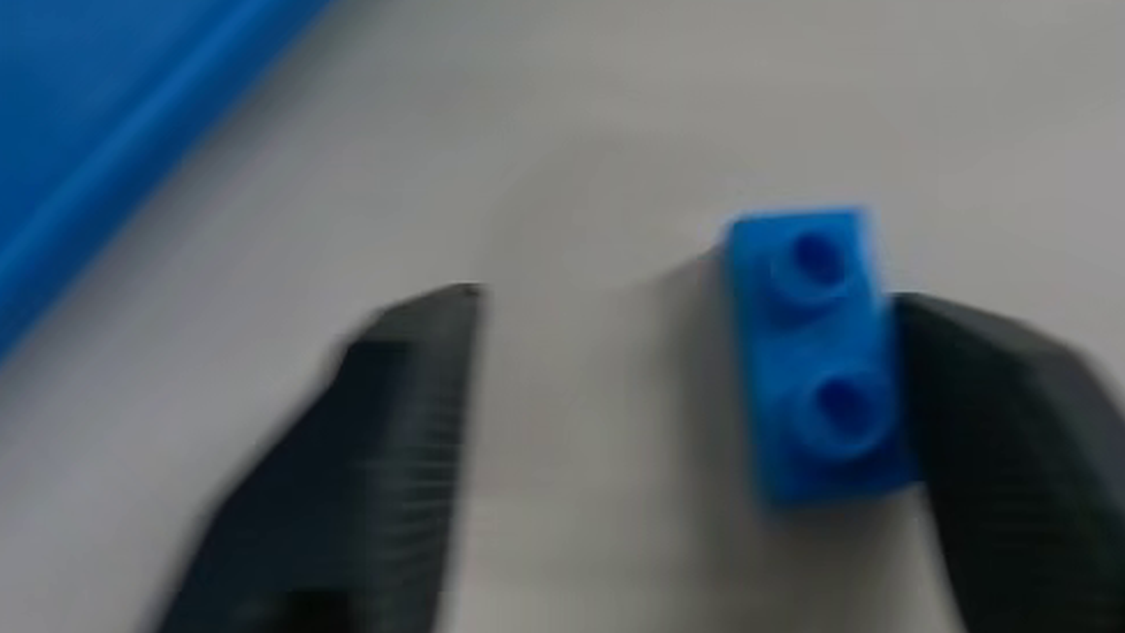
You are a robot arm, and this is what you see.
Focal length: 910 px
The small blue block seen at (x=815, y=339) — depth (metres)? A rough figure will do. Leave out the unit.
0.09
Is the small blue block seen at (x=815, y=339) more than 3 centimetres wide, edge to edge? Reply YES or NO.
NO
